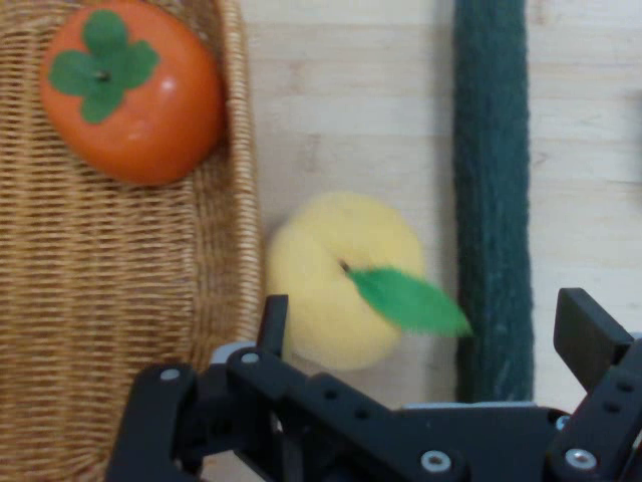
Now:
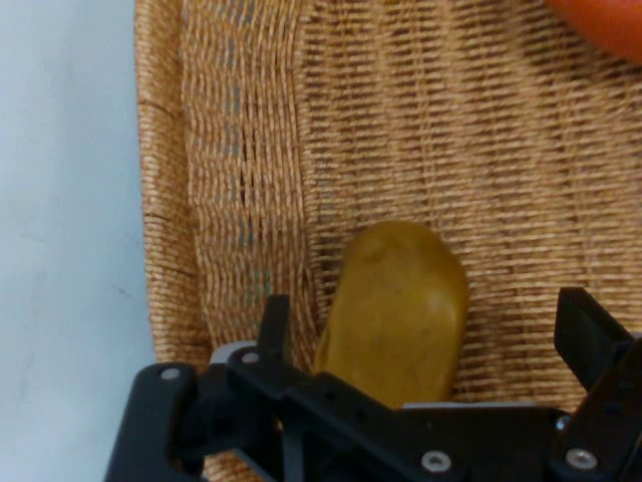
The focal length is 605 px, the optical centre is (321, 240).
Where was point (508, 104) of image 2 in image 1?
[57, 203]
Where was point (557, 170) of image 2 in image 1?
[82, 257]
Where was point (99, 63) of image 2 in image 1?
out of view
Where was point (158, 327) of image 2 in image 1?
out of view
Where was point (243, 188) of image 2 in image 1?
out of view
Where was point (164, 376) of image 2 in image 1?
on the gripper
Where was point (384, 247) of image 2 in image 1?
out of view
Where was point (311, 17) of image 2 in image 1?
out of view
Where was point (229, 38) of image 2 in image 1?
out of view
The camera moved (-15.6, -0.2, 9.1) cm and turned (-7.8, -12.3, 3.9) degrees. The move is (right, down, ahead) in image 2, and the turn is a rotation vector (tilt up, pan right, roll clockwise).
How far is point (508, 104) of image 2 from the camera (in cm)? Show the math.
Same point in image 1: (57, 203)
Lens distortion: small
Without the rotation = (57, 203) rotated by (7.8, 12.3, -3.9) degrees = (193, 137)
Disparity in x = 193 - 508 = -315 px
Pixels from centre = 193 - 321 = -128 px
Depth = (focal length * move right - pixels from centre * move ahead) / disparity = (605 * (-15.6) - (-128) * 9.1) / (-315) = (-9438 - (-1164.8)) / (-315) = -8273.2 / (-315) = 26.3 cm
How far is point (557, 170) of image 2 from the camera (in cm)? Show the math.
Same point in image 1: (82, 257)
Lens distortion: small
Without the rotation = (82, 257) rotated by (7.8, 12.3, -3.9) degrees = (221, 187)
Disparity in x = 221 - 557 = -336 px
Pixels from centre = 221 - 321 = -100 px
Depth = (focal length * move right - pixels from centre * move ahead) / disparity = (605 * (-15.6) - (-100) * 9.1) / (-336) = (-9438 - (-910)) / (-336) = -8528 / (-336) = 25.4 cm
